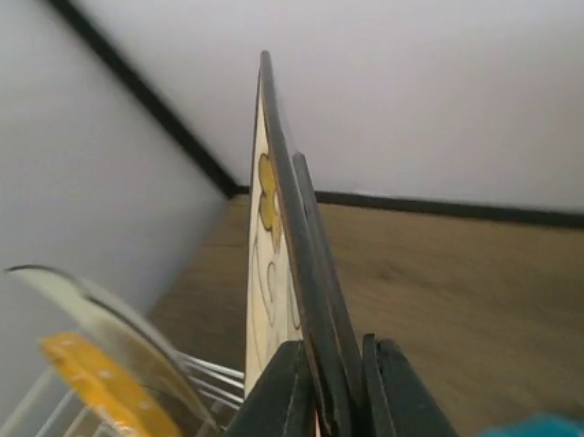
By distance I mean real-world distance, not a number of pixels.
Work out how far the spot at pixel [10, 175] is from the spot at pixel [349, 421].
Just about 790 mm.
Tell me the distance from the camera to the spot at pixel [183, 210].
That's 939 mm.
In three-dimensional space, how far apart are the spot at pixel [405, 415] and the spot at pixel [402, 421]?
About 1 mm, straight-line.
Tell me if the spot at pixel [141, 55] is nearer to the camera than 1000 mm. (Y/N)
Y
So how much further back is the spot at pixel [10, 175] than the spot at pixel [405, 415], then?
The gap is 691 mm.
